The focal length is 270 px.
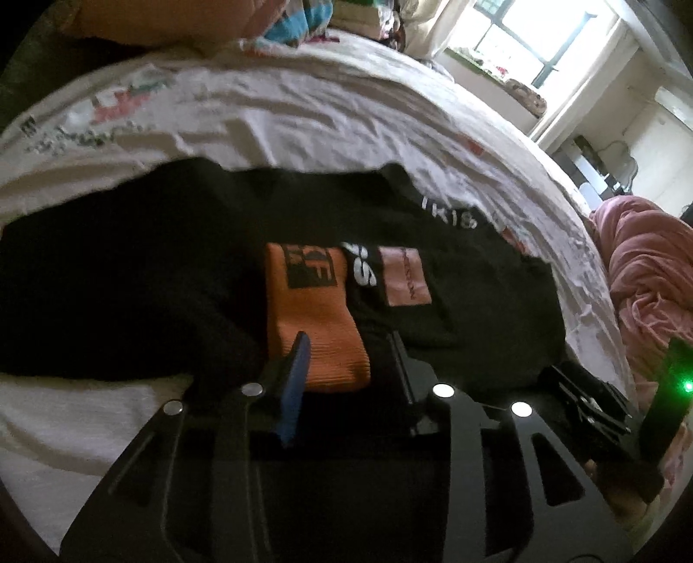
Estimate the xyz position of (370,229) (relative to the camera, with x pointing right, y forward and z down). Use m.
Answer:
(0.020, 0.215, -0.038)

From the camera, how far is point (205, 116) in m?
0.217

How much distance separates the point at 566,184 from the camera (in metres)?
0.990

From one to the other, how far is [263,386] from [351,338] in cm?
6.8

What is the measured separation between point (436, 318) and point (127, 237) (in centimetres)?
22.4

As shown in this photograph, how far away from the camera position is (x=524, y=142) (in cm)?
102.4

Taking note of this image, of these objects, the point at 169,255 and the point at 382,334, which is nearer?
the point at 169,255

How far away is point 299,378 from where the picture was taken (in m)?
0.095

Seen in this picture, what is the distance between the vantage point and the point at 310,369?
0.121 m

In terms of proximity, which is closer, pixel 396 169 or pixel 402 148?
pixel 396 169

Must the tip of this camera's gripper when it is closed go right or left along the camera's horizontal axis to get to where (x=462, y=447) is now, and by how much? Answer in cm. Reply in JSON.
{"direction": "right", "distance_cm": 3.0}

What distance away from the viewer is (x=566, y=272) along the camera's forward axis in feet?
1.189

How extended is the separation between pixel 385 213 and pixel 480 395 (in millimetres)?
173

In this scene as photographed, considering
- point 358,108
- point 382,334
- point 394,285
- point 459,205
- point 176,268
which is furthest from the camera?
point 358,108

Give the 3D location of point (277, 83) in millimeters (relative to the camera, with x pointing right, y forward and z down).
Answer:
(-100, 309, -282)

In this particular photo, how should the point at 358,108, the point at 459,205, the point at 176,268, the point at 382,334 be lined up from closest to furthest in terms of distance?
the point at 176,268 → the point at 382,334 → the point at 459,205 → the point at 358,108

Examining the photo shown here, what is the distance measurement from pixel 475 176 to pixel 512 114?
2.703 metres

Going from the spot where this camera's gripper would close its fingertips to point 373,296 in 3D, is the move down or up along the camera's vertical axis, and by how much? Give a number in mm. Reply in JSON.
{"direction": "up", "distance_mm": 21}

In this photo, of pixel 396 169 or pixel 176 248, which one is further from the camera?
pixel 396 169

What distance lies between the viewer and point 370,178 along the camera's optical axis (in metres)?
0.237

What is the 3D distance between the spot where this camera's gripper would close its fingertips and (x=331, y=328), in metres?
0.016

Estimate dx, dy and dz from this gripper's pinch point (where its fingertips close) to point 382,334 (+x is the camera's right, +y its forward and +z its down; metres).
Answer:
(0.023, 0.036, 0.003)

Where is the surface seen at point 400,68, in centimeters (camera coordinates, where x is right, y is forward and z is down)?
(21.3, 79.2, -80.5)

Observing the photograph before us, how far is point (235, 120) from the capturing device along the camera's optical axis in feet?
0.728

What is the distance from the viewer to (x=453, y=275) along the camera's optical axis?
0.737 ft

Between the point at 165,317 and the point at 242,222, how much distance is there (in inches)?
3.22

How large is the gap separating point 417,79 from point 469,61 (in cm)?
189.0
